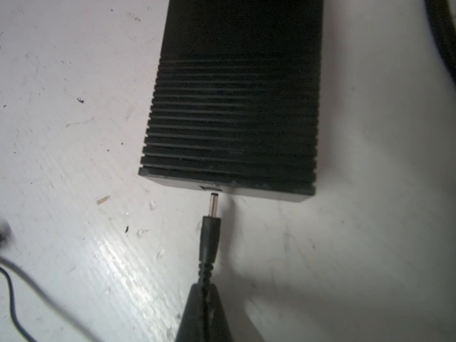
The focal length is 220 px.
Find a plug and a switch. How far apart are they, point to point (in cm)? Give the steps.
Plug: at (210, 235), depth ≈ 9.3 cm
Switch: at (233, 97), depth ≈ 8.5 cm
Gap in the image plane ≈ 5.3 cm
Depth gap = 9.3 - 8.5 = 0.8 cm
Distance = sqrt(gap in the image plane^2 + depth gap^2) = sqrt(5.3^2 + 0.8^2) = 5.4 cm
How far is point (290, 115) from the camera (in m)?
0.079
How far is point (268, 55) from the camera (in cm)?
8.5
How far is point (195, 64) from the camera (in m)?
0.091
